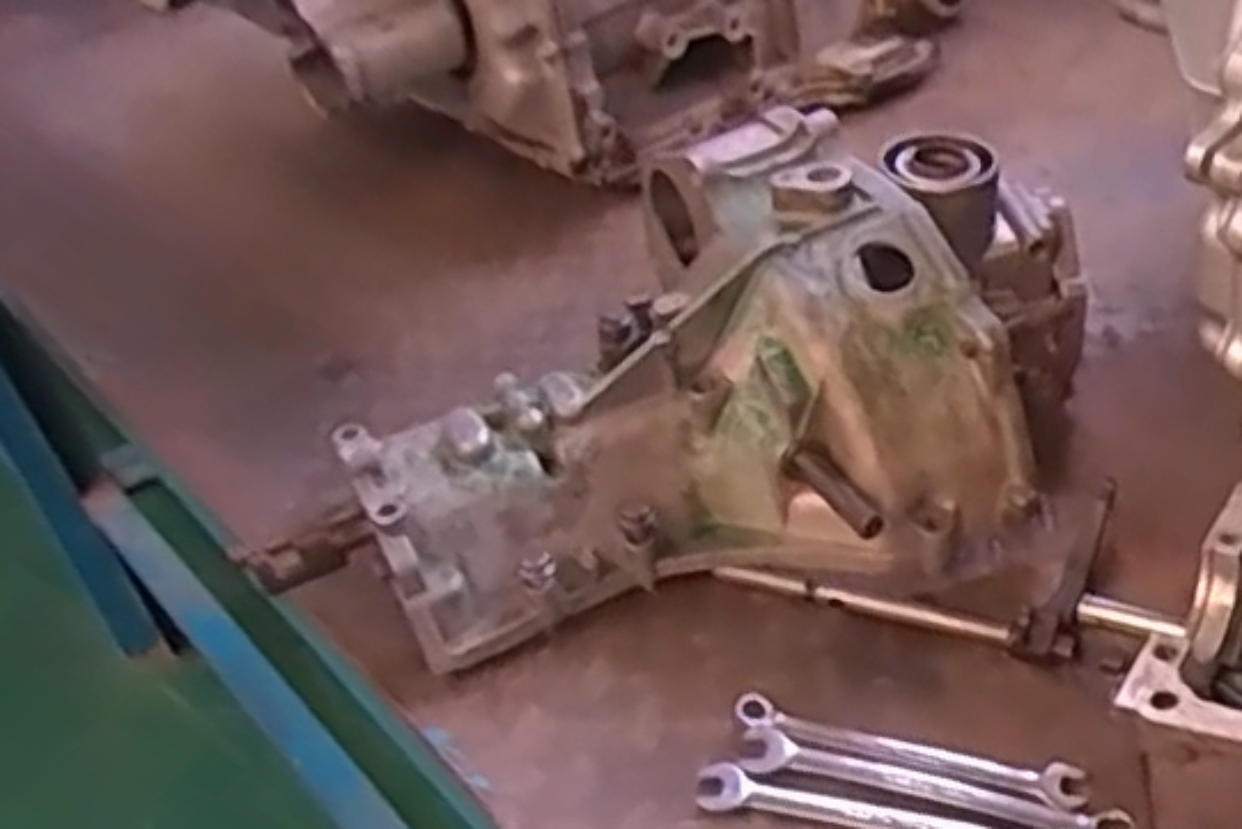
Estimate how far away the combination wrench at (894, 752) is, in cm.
60.1
